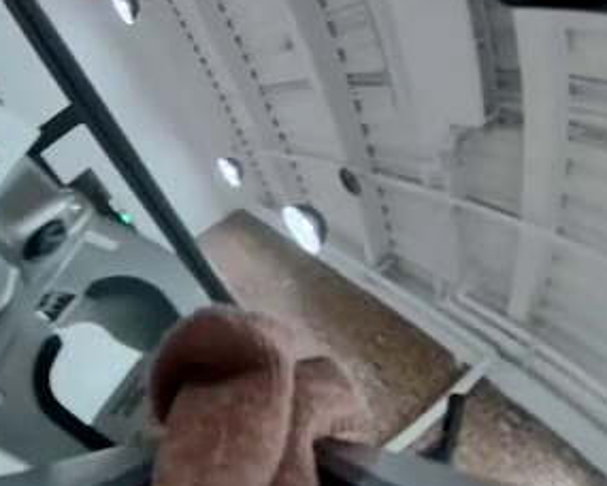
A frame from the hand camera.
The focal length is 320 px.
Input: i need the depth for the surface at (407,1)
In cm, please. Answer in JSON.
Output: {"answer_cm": 169.3}
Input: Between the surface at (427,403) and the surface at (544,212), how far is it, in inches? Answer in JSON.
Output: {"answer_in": 72.7}
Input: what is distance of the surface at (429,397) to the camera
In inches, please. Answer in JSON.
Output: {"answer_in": 105.3}
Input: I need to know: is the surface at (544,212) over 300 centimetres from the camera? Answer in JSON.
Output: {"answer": false}
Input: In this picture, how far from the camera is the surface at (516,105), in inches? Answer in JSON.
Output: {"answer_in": 71.9}
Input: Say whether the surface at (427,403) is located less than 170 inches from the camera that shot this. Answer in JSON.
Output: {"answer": true}
